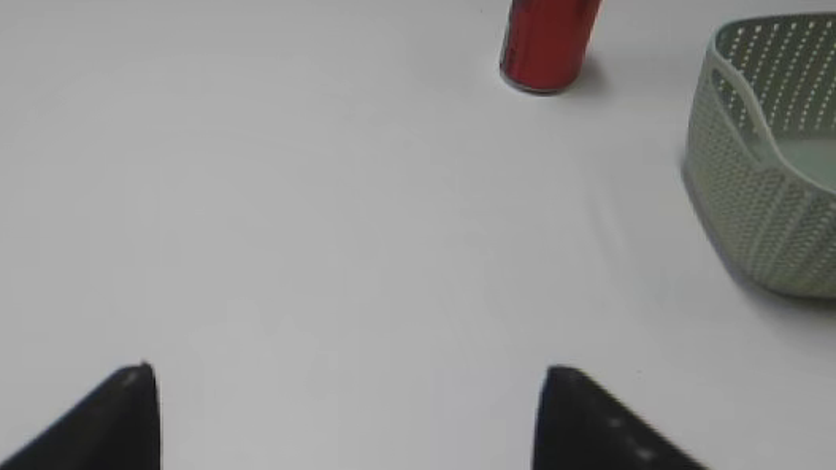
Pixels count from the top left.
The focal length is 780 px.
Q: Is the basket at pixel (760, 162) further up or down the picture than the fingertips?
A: up
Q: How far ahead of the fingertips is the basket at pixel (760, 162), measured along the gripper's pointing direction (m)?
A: 0.283
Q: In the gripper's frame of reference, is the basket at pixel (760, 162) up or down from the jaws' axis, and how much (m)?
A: 0.046 down
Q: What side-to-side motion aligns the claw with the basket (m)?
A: 0.215 to the right
